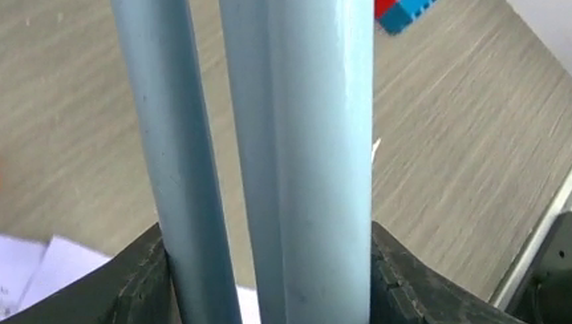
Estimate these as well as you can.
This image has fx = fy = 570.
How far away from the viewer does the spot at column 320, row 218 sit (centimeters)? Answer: Approximately 9.4 cm.
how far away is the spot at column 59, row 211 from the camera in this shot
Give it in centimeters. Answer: 34.6 cm or so.
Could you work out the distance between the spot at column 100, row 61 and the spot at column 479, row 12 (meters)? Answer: The distance is about 0.397 m.
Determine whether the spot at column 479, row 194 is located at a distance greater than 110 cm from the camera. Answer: No.
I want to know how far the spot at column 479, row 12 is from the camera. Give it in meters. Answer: Close to 0.596 m.
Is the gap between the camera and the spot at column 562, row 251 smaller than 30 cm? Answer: No.
